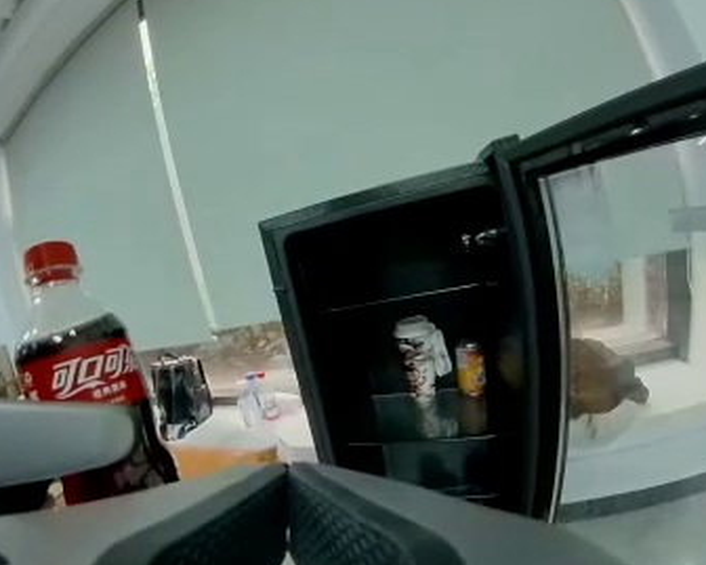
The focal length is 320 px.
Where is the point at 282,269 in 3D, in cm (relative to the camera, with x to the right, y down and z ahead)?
(-10.6, -2.0, 47.5)

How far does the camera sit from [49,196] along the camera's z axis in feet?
4.387

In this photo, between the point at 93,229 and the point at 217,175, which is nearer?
the point at 217,175

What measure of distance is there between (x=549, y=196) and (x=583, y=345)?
18.2cm

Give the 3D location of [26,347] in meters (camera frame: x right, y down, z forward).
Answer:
(-0.144, 0.026, 0.094)

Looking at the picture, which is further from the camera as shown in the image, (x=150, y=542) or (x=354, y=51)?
(x=354, y=51)

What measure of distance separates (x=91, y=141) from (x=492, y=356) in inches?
73.60

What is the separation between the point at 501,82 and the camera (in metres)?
0.849

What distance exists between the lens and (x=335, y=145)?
3.216ft

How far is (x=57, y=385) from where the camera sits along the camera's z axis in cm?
9.3

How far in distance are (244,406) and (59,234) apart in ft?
4.906

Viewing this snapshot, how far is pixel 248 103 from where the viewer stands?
1.014 m

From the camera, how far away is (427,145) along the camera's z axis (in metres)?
0.925

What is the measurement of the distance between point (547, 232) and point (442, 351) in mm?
410

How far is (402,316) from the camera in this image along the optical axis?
72.2 centimetres

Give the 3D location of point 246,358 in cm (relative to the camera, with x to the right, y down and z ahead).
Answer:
(-48.8, 35.0, 138.2)

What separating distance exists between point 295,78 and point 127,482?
1165mm

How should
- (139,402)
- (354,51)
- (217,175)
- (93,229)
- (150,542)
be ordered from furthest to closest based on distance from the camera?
(93,229), (217,175), (354,51), (139,402), (150,542)

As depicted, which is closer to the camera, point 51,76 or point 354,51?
point 354,51

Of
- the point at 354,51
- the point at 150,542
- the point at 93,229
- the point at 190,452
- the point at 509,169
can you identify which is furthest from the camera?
the point at 93,229

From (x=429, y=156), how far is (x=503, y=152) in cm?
62.6

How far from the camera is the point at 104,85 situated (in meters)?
1.137

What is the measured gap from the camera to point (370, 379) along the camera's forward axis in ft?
2.512
